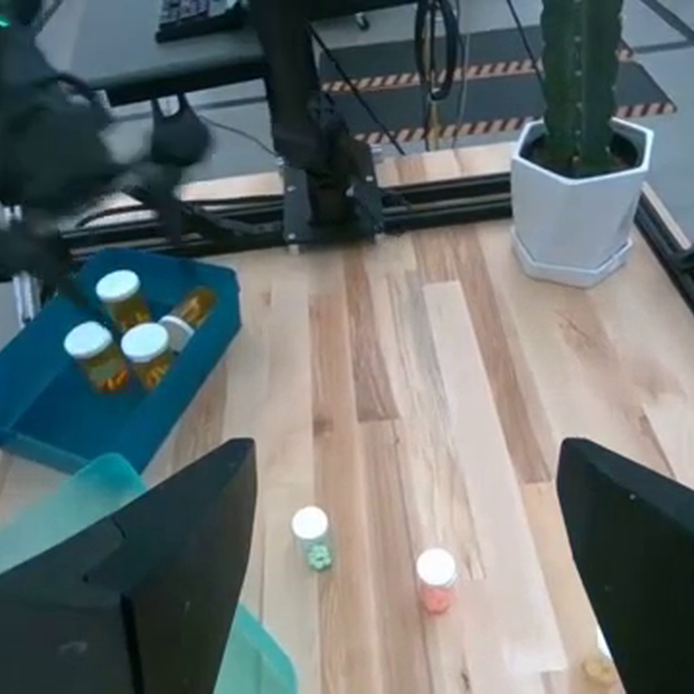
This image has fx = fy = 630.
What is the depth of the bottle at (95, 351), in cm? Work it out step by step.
True span ≈ 7.9 cm
Edges: (76, 326), (123, 387)
Span in the image = √((123 - 76)² + (387 - 326)²) = 77 px
Depth = focal length × true span / span in the image = 630 × 7.9 / 77 = 64.6 cm
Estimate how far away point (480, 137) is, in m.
2.635
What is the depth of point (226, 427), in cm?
62.2
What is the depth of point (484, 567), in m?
0.495
